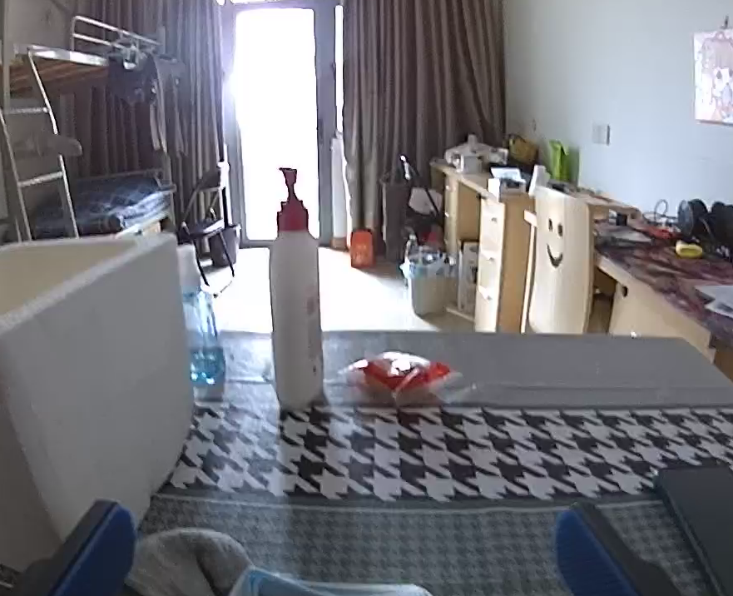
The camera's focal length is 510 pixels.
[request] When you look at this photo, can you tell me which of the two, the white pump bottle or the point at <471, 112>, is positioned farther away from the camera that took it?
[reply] point at <471, 112>
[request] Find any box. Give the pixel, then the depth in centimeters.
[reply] <27, 376>, 18.5 cm
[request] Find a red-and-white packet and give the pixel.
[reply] <402, 376>
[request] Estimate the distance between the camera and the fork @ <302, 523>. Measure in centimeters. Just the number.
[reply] Can't see any fork.
